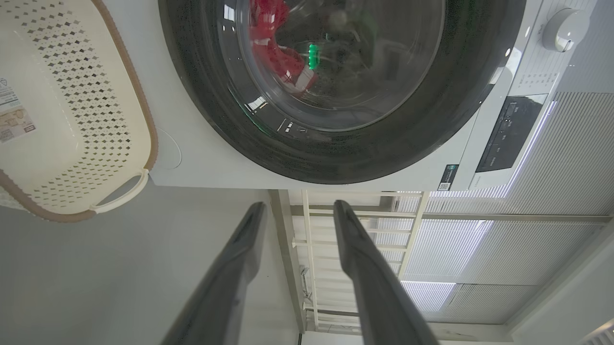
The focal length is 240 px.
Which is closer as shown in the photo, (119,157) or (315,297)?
(119,157)

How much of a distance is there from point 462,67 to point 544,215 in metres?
2.18

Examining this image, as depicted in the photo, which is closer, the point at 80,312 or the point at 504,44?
the point at 504,44

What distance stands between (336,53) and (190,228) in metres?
0.68

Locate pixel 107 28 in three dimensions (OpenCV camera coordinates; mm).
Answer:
(-301, -239, 332)

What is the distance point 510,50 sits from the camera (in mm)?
294

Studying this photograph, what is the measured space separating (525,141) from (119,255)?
87.2 centimetres

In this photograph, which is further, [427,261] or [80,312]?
[427,261]

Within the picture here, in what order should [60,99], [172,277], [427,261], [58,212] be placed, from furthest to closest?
[427,261], [172,277], [60,99], [58,212]

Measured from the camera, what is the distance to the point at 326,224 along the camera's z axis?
196.4cm

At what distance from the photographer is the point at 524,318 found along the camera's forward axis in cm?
265.5

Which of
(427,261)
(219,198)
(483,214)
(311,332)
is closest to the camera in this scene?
(219,198)

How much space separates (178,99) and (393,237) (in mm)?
1850

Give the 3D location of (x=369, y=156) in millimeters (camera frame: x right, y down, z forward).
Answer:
(112, -52, 422)

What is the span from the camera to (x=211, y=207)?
2.986 feet

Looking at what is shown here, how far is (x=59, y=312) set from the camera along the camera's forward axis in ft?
1.26

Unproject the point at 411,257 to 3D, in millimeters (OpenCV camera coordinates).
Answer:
(979, 673, 2175)

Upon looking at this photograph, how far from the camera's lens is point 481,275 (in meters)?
2.27

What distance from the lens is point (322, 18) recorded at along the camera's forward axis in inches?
16.73

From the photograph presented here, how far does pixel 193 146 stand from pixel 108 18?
0.24m

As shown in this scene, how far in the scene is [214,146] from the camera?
492mm

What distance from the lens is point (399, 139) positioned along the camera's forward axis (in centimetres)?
40.2

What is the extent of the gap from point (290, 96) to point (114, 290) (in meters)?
0.57
